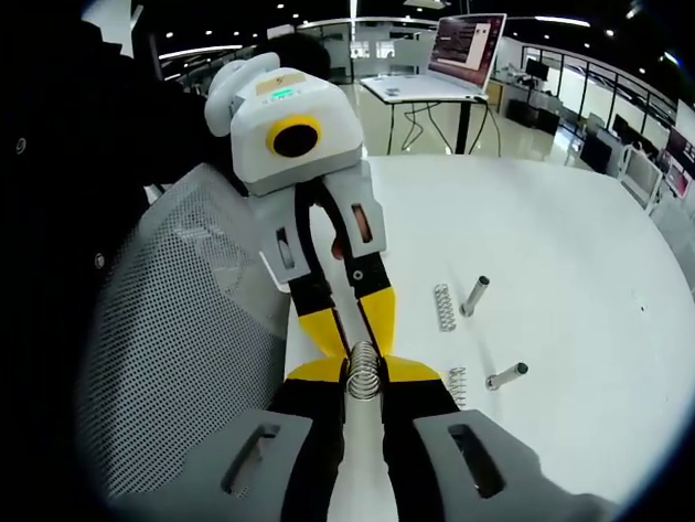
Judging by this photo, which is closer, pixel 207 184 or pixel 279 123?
pixel 279 123

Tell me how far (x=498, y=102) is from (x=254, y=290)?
5086mm

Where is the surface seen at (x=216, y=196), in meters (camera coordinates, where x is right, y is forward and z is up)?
(-0.138, 0.212, 0.067)

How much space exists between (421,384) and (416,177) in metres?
0.413

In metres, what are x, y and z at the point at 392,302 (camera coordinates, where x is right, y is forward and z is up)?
(0.026, 0.132, -0.024)

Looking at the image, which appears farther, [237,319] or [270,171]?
[237,319]

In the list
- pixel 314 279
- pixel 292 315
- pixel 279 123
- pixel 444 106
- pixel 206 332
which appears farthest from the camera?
pixel 444 106

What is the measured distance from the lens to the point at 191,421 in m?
0.121

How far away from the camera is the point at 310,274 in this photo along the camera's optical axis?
0.134m

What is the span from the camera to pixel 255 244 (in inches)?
10.34

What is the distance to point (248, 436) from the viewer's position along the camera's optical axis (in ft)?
0.150

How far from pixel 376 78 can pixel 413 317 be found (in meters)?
0.705

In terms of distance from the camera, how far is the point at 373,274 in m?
0.135

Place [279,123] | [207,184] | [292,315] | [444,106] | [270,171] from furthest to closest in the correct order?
[444,106]
[292,315]
[207,184]
[270,171]
[279,123]

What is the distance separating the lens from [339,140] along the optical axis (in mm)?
107

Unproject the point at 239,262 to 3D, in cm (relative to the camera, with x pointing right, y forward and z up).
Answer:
(-11.7, 23.5, -0.2)

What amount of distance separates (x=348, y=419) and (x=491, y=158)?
1.991 feet

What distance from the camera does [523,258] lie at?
263mm

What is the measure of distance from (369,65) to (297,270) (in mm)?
5299

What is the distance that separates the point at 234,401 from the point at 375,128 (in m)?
2.846

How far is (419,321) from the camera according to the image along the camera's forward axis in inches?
9.08

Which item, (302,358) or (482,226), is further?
(482,226)

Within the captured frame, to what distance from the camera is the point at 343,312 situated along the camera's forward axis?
24.9cm
